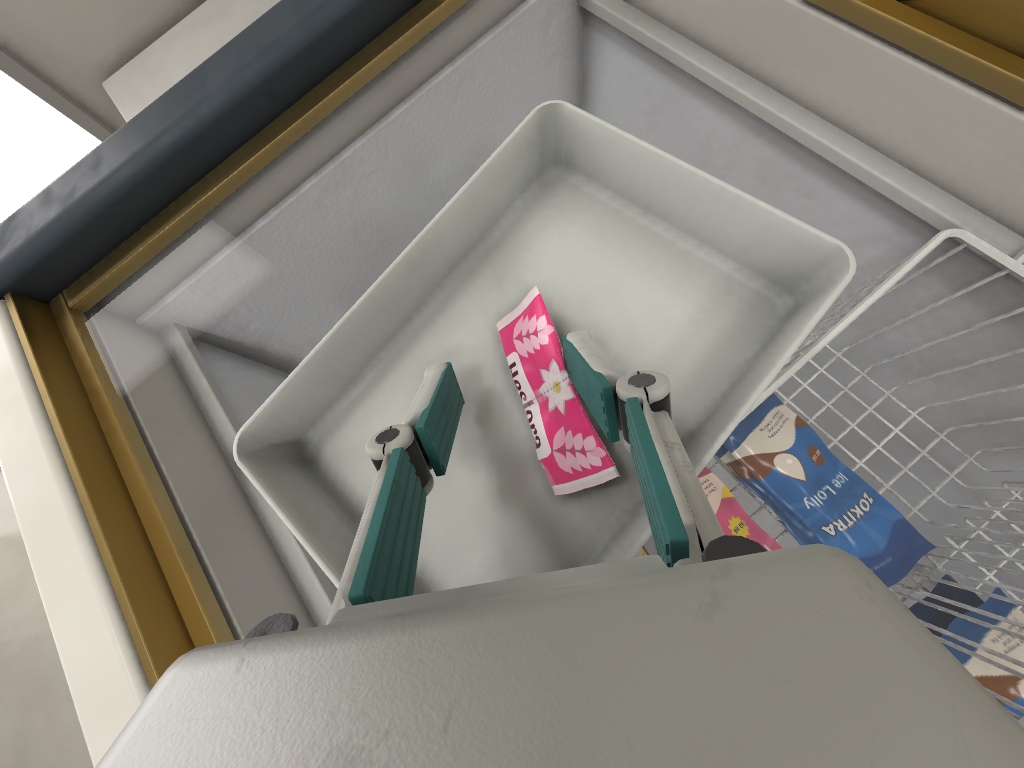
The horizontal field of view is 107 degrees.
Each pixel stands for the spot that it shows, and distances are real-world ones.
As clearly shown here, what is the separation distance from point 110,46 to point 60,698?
190.4 cm

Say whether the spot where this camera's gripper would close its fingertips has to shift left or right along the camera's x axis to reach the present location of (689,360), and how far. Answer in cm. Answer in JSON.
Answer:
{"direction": "right", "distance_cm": 9.7}

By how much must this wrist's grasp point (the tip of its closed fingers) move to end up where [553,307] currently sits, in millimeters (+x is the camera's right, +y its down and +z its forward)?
(24, -47, 58)

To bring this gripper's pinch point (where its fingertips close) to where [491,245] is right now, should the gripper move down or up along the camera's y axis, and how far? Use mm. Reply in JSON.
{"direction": "up", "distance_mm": 92}

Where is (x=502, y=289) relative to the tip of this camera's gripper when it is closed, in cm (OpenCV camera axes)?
(-0.8, -6.1, 6.6)

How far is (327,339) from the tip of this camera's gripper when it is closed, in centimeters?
10.4

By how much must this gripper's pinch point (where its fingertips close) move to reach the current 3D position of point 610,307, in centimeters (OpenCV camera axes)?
(5.7, -4.6, 5.2)

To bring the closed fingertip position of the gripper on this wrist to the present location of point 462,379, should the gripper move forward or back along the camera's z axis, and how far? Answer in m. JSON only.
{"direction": "forward", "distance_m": 0.056}

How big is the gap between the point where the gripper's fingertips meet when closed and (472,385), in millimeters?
60

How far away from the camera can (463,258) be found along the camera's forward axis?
243 millimetres

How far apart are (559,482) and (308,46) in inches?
14.94

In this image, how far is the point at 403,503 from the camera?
4.41 inches

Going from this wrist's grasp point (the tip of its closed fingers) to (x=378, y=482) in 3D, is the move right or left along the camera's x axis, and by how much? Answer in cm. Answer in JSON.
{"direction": "left", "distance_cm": 4.1}

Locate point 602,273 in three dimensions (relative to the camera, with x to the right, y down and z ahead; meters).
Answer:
(0.056, -0.068, 0.230)

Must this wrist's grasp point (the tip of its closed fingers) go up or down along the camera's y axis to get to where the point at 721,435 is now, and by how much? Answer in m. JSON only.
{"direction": "down", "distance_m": 0.021}

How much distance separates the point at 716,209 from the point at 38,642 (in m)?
2.007

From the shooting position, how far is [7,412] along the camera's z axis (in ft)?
0.826

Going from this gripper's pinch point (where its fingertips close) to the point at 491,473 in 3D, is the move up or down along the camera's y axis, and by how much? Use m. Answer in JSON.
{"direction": "down", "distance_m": 0.050}

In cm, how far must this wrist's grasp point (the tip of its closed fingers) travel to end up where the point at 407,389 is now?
9.0

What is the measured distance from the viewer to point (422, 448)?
14.6cm
